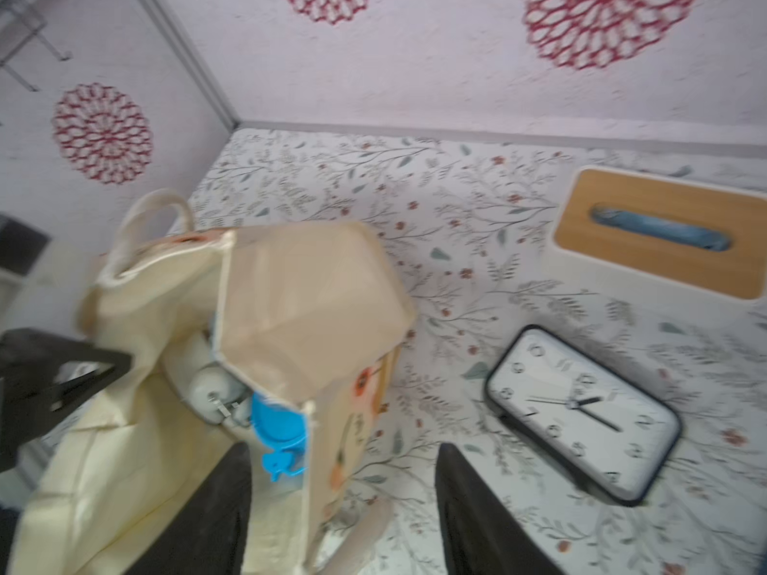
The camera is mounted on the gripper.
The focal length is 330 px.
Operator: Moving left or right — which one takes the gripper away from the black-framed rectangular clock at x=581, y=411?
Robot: Left
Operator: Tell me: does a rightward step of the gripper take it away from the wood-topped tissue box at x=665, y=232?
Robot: Nope
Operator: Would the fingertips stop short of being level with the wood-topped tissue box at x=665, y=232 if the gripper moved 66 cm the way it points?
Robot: Nope
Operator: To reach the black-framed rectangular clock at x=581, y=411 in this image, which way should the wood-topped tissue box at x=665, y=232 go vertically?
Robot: Down
